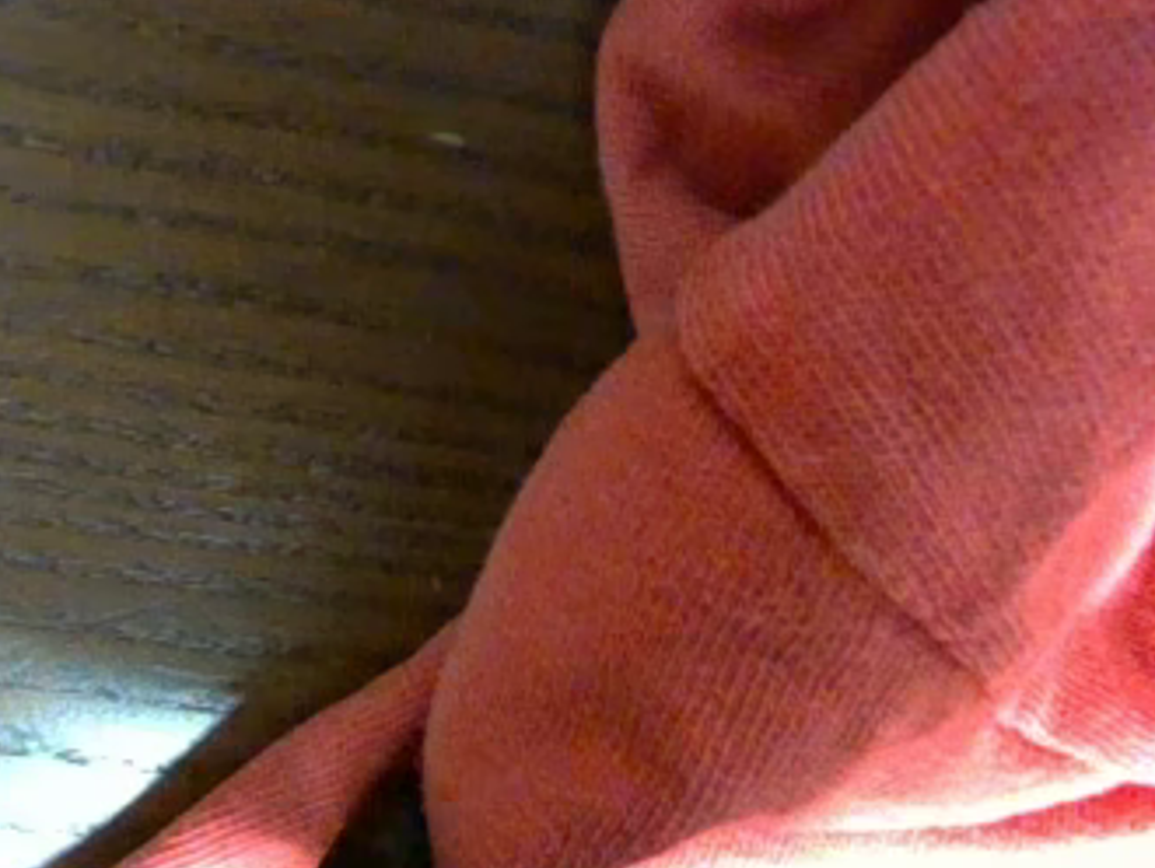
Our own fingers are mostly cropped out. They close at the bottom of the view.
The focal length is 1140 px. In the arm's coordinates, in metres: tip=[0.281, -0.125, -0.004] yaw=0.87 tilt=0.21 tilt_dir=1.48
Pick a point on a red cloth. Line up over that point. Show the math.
Red cloth: pixel (1006, 649)
Going straight down, the gripper lands at: (455, 828)
Gap right in the picture: about 0.040 m
Gap up in the picture: about 0.021 m
Picture right, in the arm's axes = (cos(yaw), sin(yaw)) = (cos(0.87), sin(0.87)) = (0.645, 0.764)
Picture up, in the arm's axes = (-sin(yaw), cos(yaw)) = (-0.764, 0.645)
Move = gap right * picture right + gap up * picture up = 0.040 * (0.645, 0.764) + 0.021 * (-0.764, 0.645) = (0.010, 0.044) m
New position = tip + move = (0.281, -0.125) + (0.010, 0.044) = (0.291, -0.081) m
Length of the move = sqrt(0.010^2 + 0.044^2) = 0.045 m
Lined up before moving (within 0.02 m)? 0.045 >= 0.02, so no
